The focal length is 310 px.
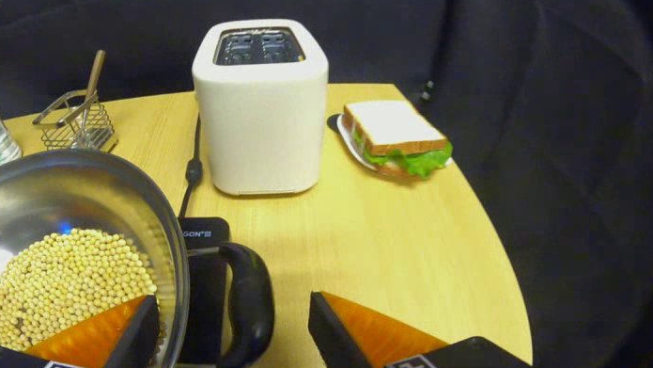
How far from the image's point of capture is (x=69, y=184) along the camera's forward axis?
19.4 cm

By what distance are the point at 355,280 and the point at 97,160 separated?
0.261 meters

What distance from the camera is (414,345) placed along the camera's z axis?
0.314 feet

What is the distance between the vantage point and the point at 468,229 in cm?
33.4

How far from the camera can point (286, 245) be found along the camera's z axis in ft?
0.987

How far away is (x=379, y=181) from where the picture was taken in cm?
38.0

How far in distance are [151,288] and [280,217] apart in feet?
0.560

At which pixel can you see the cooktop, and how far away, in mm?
(202, 233), 243 mm

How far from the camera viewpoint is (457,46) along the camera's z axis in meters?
0.761

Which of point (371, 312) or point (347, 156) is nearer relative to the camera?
point (371, 312)

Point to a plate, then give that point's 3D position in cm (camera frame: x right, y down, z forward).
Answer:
(351,146), at (3.6, -5.7, 41.1)

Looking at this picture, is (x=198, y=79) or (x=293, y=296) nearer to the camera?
(x=198, y=79)

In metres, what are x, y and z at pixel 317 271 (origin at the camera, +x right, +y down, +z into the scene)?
(-0.005, 0.095, 0.283)

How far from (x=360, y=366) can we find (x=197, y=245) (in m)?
0.192

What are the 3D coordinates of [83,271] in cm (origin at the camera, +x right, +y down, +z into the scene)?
(-18.9, 8.7, 17.7)

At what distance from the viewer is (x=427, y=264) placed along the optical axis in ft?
0.976

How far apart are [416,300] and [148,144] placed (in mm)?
427

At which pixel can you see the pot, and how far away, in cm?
[40, 210], 19.0 cm

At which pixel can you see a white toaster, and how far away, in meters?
(259, 107), 0.255 meters

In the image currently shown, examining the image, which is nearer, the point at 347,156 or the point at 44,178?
the point at 44,178

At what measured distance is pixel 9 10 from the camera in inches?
11.33
